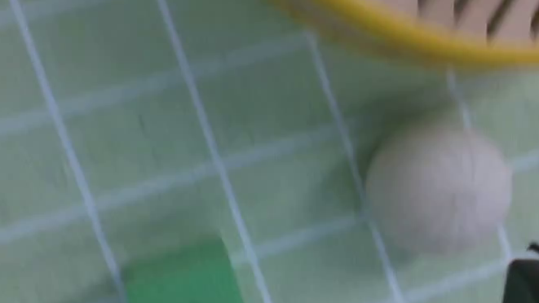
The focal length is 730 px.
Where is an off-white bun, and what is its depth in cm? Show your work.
Position in the image: (439, 171)
Endpoints: (366, 186), (511, 186)
Apparent size = 511 − 366 = 145 px
Physical size ≈ 5.1 cm
Depth = focal length × physical size ÷ apparent size = 730 × 5.1 ÷ 145 = 25.7 cm
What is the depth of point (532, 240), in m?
0.29
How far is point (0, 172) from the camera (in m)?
0.26
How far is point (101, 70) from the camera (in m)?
0.26
